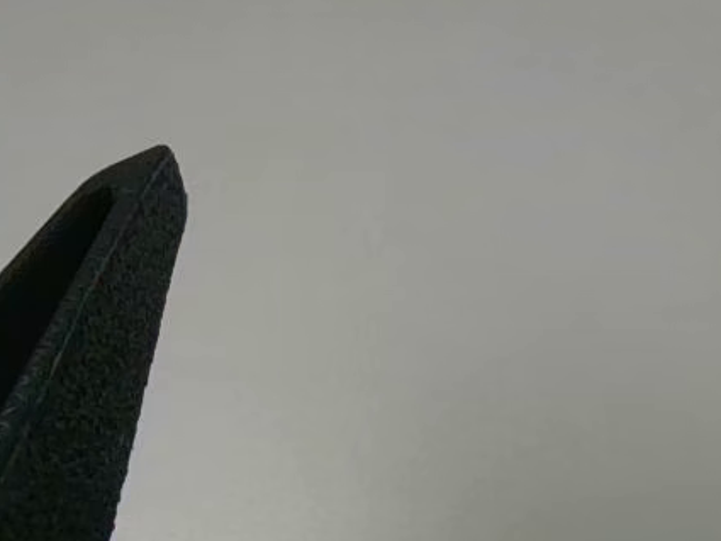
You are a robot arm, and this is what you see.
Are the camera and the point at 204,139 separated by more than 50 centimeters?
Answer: no
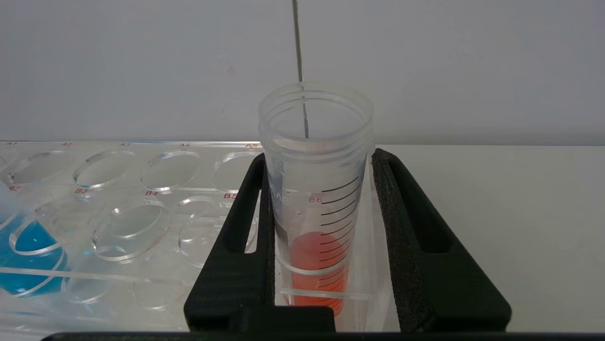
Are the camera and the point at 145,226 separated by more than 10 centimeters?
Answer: yes
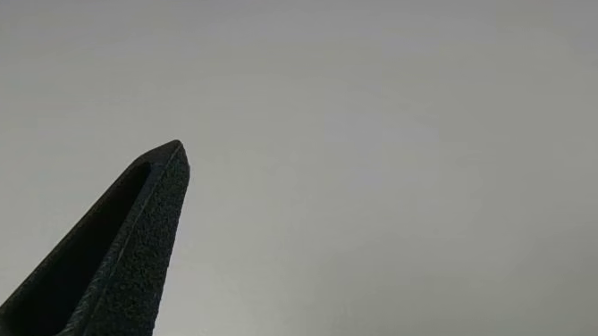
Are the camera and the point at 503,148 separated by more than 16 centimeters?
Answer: yes
